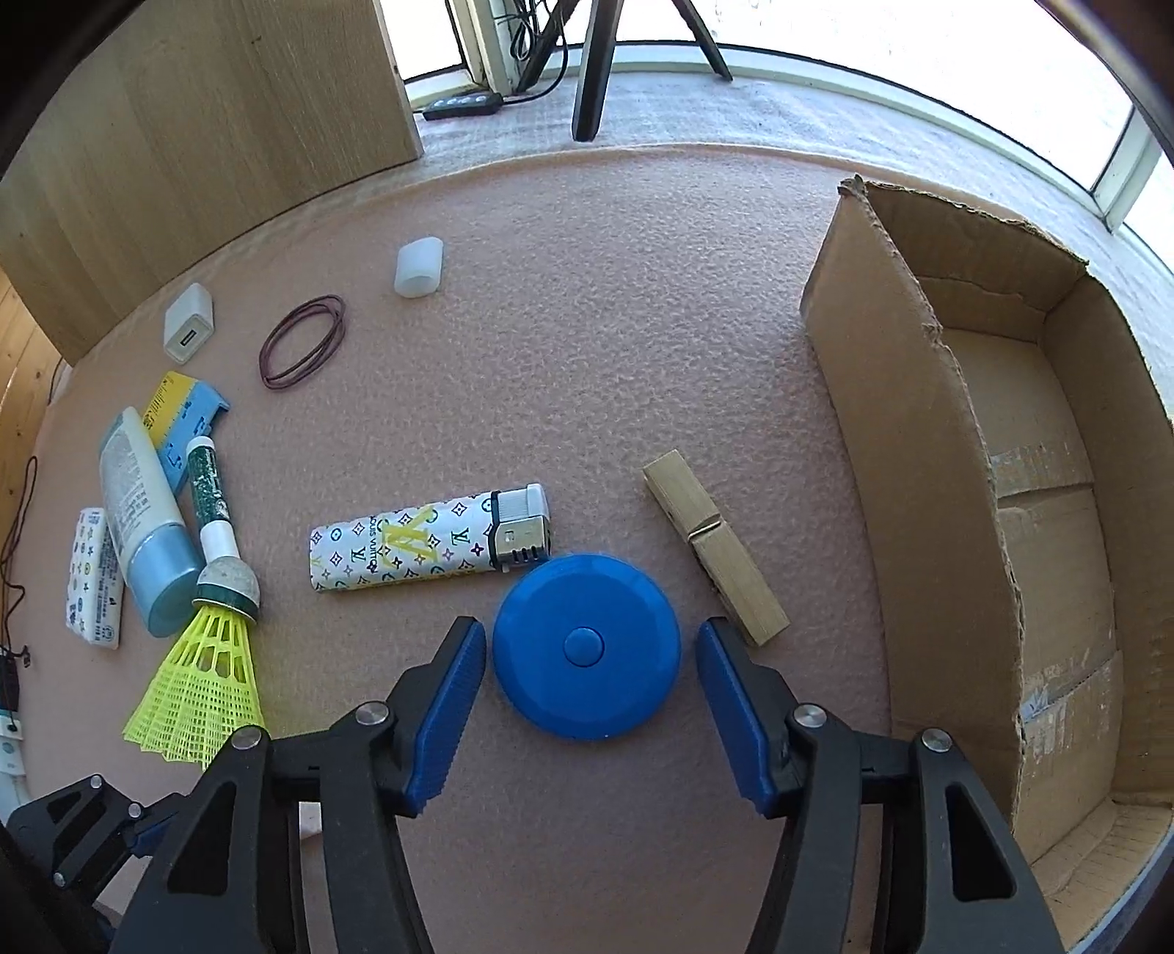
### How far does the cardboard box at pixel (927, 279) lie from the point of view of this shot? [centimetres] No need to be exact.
About 12 cm.

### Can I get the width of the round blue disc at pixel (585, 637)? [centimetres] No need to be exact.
About 5 cm.

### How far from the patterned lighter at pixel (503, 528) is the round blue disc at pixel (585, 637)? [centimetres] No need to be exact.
About 4 cm.

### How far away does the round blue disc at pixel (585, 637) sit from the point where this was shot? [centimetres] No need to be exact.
About 11 cm.

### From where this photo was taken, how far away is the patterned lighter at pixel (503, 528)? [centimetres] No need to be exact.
About 13 cm.

